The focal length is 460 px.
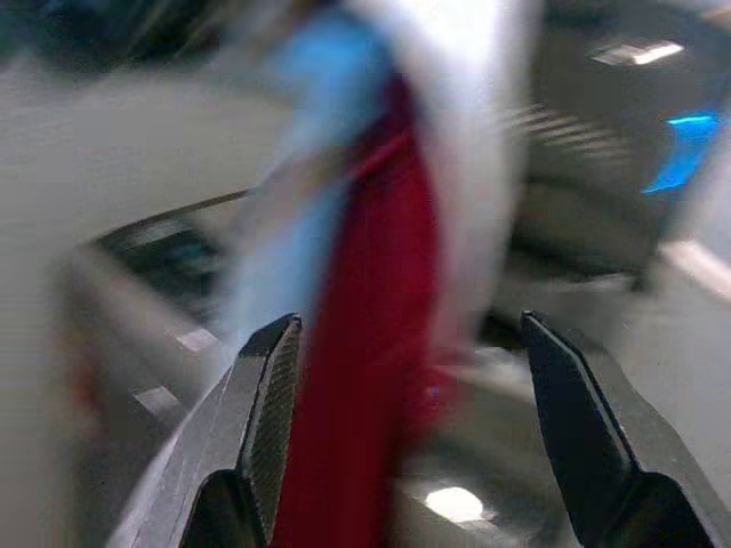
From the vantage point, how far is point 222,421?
74 mm

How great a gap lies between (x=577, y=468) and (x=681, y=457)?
0.017 metres

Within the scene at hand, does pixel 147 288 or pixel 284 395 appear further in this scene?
pixel 147 288

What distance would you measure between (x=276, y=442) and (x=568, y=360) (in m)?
0.056

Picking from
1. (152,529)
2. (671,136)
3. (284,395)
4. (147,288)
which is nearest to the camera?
(152,529)

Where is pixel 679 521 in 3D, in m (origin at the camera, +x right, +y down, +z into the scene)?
(0.043, 0.035, 0.064)

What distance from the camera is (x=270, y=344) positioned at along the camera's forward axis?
0.091 metres

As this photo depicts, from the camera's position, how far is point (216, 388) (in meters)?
0.083

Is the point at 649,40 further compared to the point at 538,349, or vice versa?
the point at 649,40

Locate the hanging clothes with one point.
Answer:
[377, 343]

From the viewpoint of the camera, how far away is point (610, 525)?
0.073 metres

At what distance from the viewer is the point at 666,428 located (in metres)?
0.074

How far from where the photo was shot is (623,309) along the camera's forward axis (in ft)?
1.630

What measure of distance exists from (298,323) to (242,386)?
0.026m

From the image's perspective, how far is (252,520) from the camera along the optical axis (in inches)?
2.84

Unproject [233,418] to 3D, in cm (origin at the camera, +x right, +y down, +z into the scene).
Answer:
(-2.1, 2.4, 7.5)

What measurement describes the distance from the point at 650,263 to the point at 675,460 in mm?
514

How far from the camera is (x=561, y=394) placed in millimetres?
89
